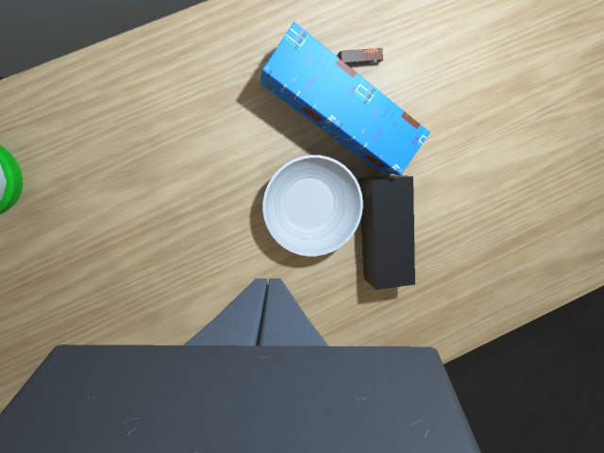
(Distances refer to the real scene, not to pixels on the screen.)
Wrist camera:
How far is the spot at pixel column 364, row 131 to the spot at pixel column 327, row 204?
11.1 cm
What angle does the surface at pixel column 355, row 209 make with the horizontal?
62 deg
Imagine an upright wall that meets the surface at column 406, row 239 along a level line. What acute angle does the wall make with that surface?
90 deg
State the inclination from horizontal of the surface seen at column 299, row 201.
0 deg
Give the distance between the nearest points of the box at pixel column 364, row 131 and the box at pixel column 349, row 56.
1.6 cm
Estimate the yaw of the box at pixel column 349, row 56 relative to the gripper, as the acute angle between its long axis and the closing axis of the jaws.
7 deg
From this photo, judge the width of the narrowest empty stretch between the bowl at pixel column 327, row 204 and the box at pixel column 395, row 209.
0.8 cm
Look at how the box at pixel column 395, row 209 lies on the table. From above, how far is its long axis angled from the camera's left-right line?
86 deg
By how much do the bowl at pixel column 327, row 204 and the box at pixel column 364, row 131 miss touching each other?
2.5 cm
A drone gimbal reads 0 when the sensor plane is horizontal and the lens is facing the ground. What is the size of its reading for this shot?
14 deg
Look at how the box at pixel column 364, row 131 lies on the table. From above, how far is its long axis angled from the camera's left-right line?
35 deg
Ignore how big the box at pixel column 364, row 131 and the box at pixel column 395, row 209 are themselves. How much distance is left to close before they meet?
0.4 cm
